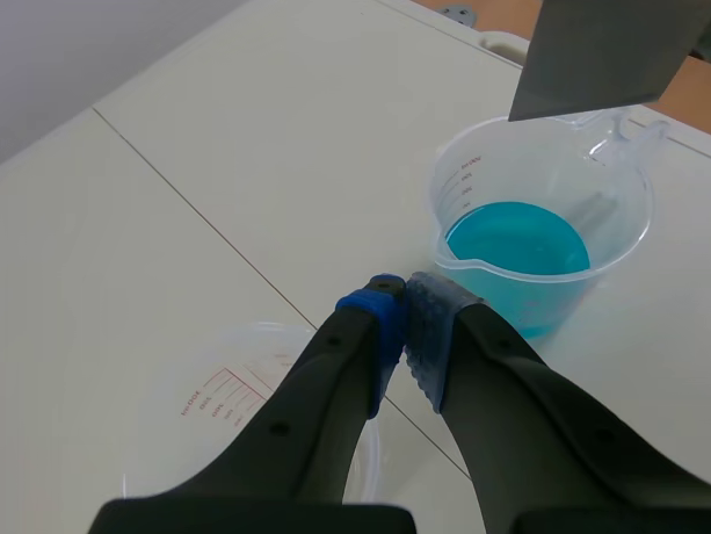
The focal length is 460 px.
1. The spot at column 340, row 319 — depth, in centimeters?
10.2 cm
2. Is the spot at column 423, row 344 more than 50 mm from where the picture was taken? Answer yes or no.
Yes
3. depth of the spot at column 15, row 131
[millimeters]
516 mm
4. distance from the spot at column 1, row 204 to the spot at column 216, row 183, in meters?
0.187 m
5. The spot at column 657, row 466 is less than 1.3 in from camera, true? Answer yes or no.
No
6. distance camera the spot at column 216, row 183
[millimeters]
355 mm
